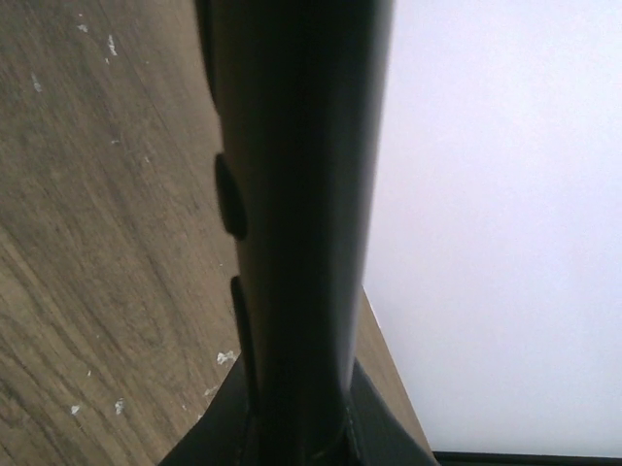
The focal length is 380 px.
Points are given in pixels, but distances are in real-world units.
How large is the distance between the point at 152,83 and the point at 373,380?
0.441 m

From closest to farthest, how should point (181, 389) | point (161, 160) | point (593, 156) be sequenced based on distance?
1. point (181, 389)
2. point (161, 160)
3. point (593, 156)

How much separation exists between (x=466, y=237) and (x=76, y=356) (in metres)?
0.470

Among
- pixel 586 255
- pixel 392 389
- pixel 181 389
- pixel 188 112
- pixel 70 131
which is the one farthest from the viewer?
pixel 392 389

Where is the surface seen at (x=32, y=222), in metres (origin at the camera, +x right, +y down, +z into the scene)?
(-0.138, -0.005, 0.188)

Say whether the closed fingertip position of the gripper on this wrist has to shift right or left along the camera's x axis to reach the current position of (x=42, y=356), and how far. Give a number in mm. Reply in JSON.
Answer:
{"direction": "left", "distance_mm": 128}

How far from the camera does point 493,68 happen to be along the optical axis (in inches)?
16.66

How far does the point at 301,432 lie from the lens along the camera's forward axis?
0.208 ft

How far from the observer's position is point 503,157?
1.505 ft

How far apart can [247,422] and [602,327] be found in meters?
0.611

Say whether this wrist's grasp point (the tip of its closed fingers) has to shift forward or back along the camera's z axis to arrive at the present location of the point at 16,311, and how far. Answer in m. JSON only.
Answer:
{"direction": "forward", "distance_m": 0.077}

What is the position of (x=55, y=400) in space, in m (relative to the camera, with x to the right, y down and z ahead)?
(-0.120, 0.080, 0.178)

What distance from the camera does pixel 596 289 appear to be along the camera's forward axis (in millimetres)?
490

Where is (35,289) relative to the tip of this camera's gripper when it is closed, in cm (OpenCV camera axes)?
(-13.4, -0.7, 8.6)

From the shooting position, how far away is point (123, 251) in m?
0.229

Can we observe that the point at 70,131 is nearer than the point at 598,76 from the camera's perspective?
Yes

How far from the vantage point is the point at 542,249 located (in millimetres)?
490

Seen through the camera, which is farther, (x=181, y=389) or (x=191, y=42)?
(x=191, y=42)

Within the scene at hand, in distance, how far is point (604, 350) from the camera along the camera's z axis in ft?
1.711

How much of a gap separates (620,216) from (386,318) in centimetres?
33.9

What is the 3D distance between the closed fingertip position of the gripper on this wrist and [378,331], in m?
0.505

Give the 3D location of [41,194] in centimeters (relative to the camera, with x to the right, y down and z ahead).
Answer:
(-13.9, -2.0, 19.4)

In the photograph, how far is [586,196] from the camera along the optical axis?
44.7 cm

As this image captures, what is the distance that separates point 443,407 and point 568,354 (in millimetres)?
222

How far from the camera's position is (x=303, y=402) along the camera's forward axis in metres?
0.061
